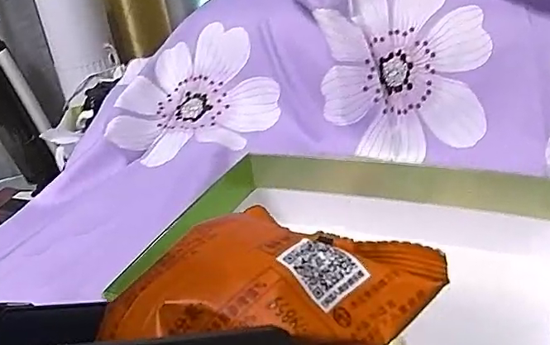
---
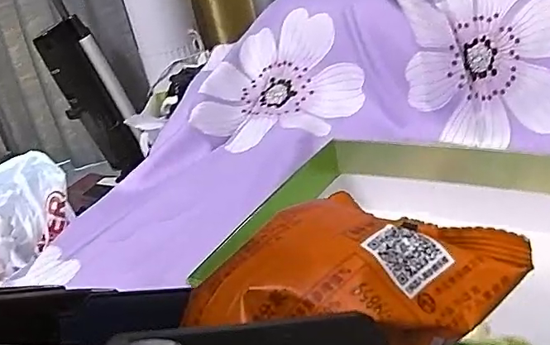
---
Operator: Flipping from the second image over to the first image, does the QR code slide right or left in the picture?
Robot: left
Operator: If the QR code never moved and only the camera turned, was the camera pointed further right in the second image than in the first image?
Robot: no
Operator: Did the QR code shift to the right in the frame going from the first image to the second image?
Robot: yes
